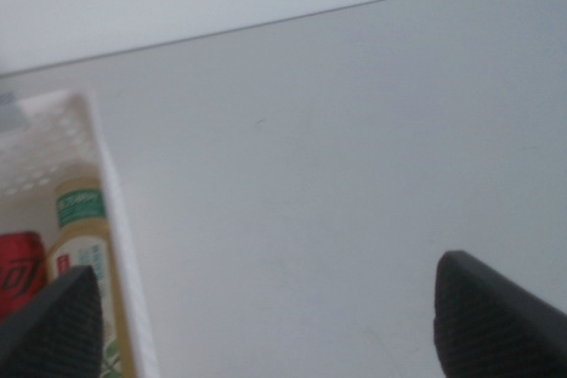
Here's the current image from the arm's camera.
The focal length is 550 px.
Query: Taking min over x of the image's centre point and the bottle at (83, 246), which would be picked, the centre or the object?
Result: the object
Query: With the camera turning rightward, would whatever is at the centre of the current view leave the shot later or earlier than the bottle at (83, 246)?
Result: later
